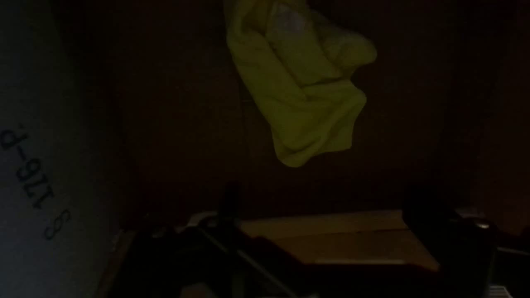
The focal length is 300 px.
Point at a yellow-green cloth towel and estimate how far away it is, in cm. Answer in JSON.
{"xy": [311, 114], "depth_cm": 37.5}
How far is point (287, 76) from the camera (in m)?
0.348
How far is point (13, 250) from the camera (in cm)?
22.0
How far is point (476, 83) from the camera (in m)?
0.362
